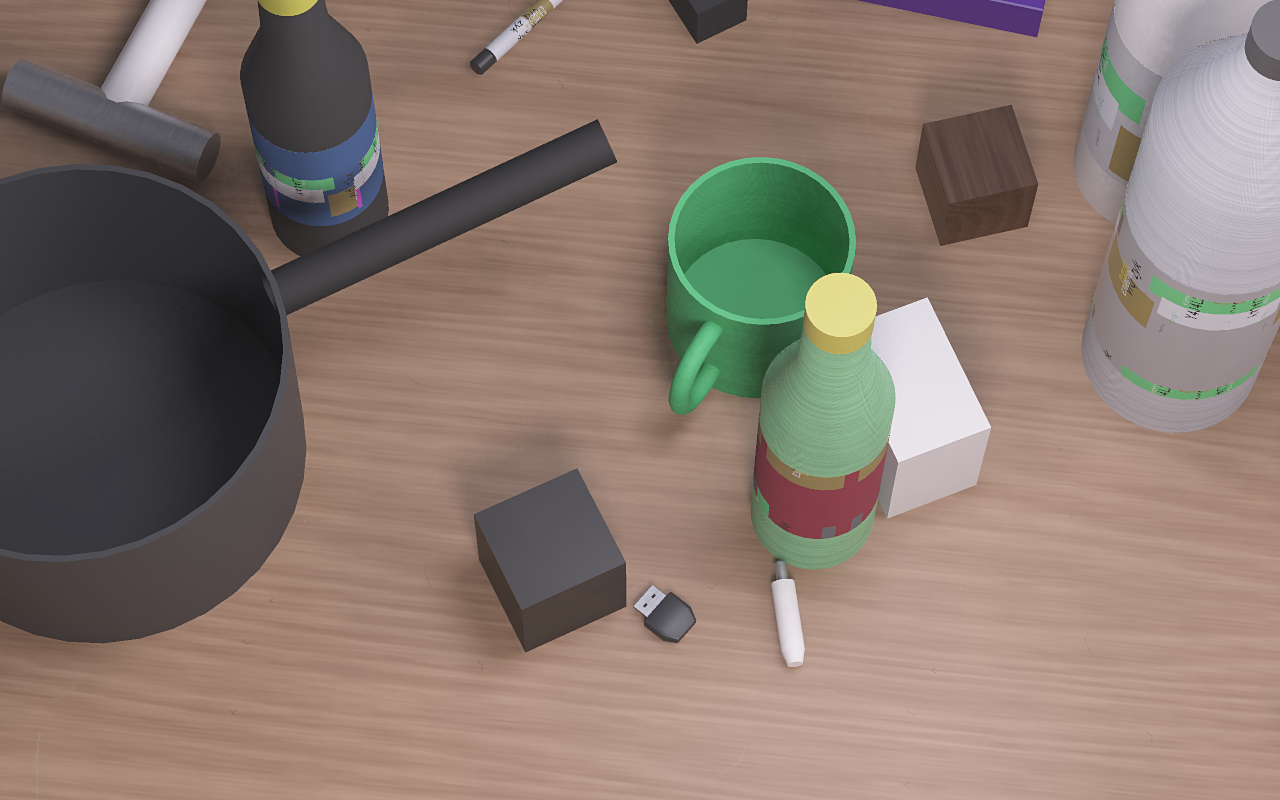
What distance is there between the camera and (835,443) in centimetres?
140.2

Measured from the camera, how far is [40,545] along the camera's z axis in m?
1.534

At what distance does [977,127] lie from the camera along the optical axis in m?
1.581

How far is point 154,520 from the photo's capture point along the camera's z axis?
1539 millimetres

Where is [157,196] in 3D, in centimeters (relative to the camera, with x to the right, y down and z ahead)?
(-22.8, -9.6, 150.3)

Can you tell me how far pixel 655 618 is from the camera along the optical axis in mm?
1516

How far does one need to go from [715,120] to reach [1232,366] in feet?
0.996

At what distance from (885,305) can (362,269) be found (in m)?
0.279

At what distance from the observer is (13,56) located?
1648 millimetres

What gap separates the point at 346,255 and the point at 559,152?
109 mm

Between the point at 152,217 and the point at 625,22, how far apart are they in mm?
284

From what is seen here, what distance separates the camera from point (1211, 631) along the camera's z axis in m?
1.522

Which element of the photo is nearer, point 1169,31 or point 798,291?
point 1169,31

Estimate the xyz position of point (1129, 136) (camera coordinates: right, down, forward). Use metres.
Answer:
(0.236, -0.127, 1.534)

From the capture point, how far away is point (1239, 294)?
1422 millimetres

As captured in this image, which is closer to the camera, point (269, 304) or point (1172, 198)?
point (1172, 198)

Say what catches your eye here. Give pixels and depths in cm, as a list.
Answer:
- hammer (124, 97): 161.1 cm

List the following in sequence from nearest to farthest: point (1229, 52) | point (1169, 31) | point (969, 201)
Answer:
1. point (1229, 52)
2. point (1169, 31)
3. point (969, 201)
